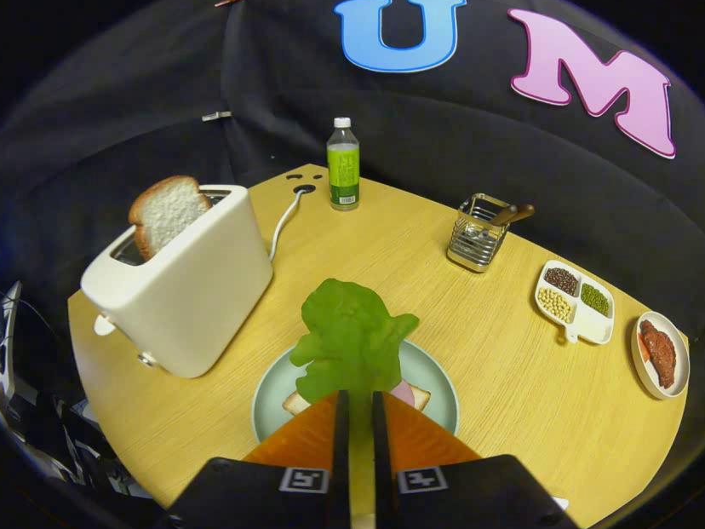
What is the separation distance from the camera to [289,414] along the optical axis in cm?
23.3

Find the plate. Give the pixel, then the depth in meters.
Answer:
(438,376), 0.252 meters

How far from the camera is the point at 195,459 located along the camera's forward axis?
190mm

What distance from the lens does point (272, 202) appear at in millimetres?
599

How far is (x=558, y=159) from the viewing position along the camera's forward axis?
380 mm

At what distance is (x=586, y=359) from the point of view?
0.260 meters

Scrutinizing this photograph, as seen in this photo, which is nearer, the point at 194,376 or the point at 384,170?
the point at 194,376

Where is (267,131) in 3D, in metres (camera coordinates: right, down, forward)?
(-0.284, -0.512, 0.804)

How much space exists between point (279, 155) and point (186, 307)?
79.7cm

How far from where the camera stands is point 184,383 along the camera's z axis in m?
0.265

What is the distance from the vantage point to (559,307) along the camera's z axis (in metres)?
0.323

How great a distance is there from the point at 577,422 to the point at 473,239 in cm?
33.3

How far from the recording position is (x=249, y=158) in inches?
35.20

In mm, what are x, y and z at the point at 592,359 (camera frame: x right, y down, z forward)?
(333, 144, 257)

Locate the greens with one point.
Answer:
(350, 338)

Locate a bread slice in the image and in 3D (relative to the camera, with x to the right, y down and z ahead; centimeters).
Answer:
(165, 214), at (-17.9, -5.9, 22.1)

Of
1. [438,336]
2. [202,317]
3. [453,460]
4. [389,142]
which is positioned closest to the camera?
[453,460]

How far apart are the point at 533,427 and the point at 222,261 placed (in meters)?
0.402

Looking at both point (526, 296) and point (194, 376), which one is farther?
point (526, 296)

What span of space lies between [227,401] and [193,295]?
5.54 inches
